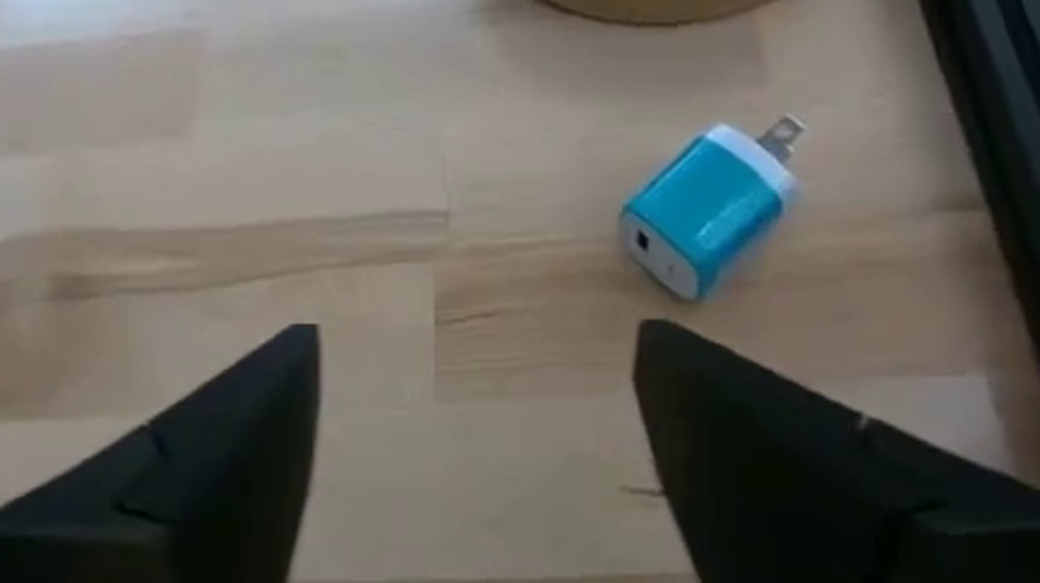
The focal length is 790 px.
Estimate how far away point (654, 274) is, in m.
0.213
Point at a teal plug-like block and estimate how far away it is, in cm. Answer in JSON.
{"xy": [707, 209], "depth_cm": 19.2}
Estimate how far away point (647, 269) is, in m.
0.218
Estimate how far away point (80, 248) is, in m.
0.245
